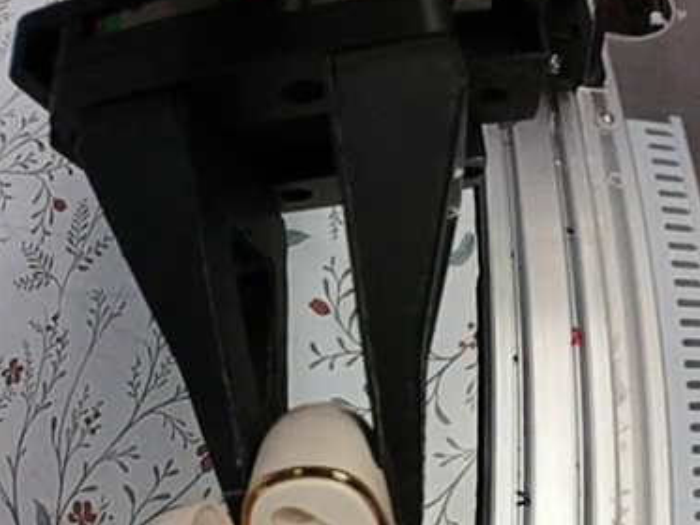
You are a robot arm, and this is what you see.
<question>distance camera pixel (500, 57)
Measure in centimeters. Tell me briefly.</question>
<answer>Pixel (500, 57) lies at roughly 11.2 centimeters from the camera.</answer>
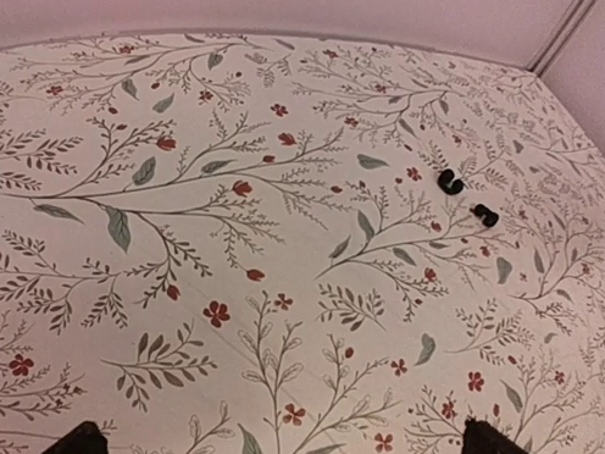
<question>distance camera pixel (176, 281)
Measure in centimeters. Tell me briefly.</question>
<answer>Pixel (176, 281) lies at roughly 25.9 centimeters from the camera.</answer>
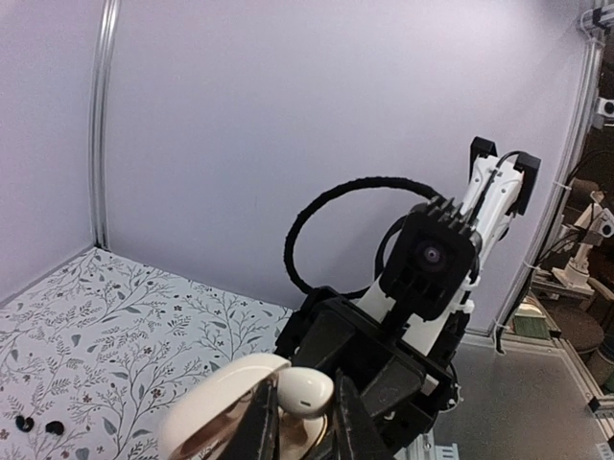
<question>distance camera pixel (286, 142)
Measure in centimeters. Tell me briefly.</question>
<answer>Pixel (286, 142) lies at roughly 61.3 centimeters from the camera.</answer>
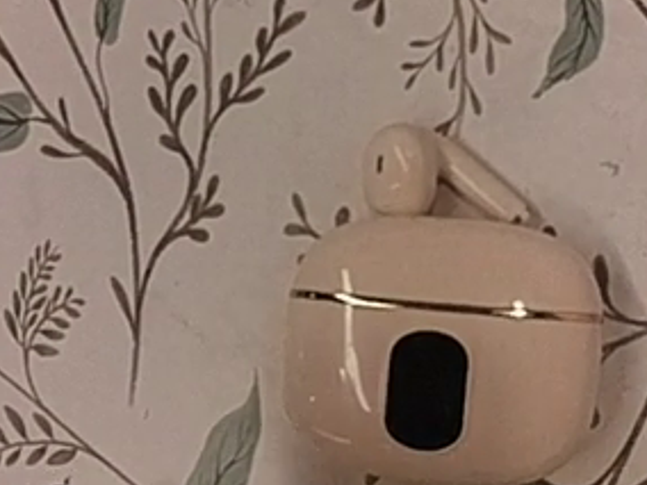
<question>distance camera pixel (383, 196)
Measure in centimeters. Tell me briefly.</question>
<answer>Pixel (383, 196) lies at roughly 13.8 centimeters from the camera.</answer>
